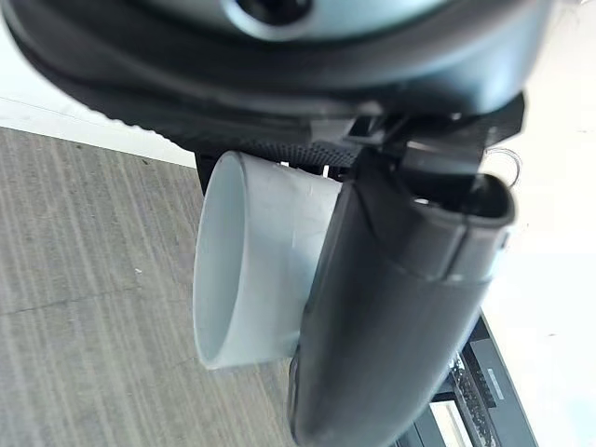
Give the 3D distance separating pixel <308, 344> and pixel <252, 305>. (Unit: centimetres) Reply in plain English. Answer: ~2.7 centimeters
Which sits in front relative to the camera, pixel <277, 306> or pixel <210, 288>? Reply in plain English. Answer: The nearer one is pixel <277, 306>.
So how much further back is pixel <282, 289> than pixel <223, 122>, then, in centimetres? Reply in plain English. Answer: It's 4.4 centimeters deeper.
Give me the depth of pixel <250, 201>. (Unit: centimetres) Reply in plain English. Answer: Close to 10.9 centimeters.
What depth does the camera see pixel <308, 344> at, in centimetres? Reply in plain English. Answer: It's 9.4 centimeters away.
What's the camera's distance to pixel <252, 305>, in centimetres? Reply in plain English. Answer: About 10.8 centimeters.
